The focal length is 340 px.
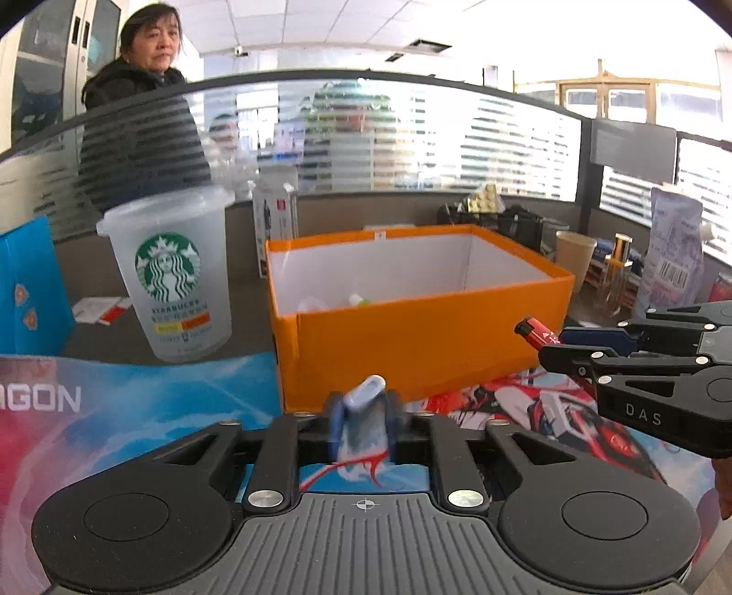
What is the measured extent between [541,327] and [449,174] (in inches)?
18.02

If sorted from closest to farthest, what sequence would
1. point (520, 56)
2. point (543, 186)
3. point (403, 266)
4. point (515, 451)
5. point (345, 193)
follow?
point (515, 451) → point (403, 266) → point (345, 193) → point (543, 186) → point (520, 56)

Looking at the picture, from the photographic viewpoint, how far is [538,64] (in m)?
3.59

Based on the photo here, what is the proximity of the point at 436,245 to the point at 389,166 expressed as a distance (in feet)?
0.66

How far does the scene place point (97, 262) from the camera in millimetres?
474

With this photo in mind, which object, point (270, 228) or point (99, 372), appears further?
point (270, 228)

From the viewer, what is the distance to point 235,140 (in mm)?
467

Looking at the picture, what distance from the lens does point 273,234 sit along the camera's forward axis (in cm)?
50.0

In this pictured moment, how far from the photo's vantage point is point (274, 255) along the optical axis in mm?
385

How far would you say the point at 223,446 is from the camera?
0.254 feet

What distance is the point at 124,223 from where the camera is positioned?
0.25m

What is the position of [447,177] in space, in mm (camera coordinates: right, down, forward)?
(148, -256, 582)

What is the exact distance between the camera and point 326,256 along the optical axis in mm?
407

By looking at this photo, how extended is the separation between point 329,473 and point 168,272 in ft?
0.78

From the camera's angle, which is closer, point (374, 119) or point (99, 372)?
point (99, 372)

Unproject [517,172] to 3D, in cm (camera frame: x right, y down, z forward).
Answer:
(30.6, -29.4, 60.6)

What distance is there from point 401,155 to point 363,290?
27.3 centimetres

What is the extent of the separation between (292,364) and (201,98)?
1.541 ft

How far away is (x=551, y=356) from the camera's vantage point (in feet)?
0.63

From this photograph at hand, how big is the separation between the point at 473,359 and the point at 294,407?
0.16 meters

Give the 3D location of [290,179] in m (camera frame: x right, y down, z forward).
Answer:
(-0.114, -0.203, 0.470)

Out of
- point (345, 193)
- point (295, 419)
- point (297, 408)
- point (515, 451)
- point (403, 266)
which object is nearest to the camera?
point (515, 451)

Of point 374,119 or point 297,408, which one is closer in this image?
point 297,408
